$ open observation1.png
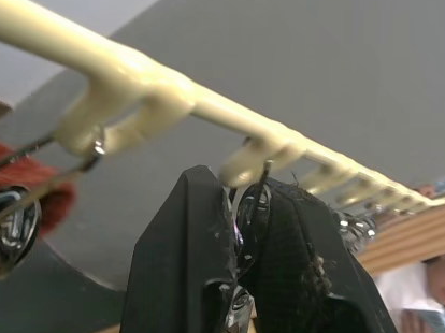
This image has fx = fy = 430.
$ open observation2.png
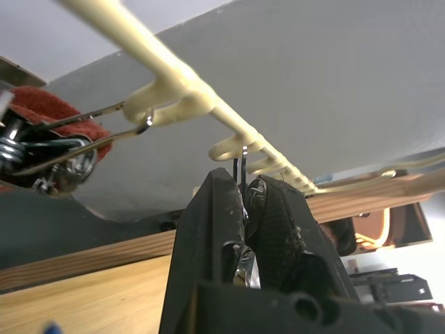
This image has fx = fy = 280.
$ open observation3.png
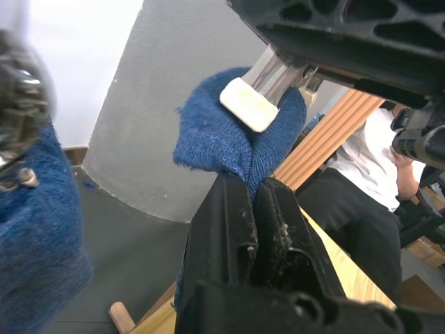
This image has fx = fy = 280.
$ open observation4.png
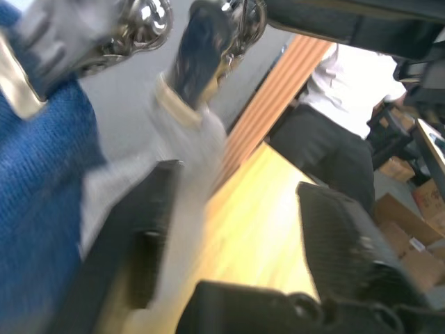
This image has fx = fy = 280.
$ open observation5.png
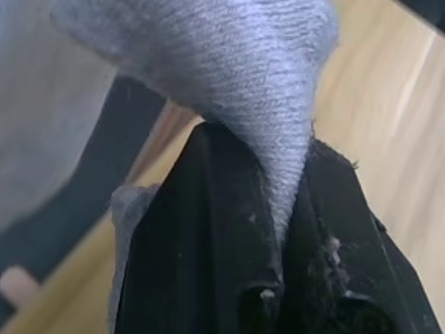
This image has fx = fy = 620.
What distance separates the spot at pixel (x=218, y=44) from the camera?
About 0.071 m from the camera.
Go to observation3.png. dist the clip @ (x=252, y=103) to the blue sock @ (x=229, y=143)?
About 0.016 m, straight-line.
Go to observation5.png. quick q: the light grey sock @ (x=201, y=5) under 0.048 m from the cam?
No.
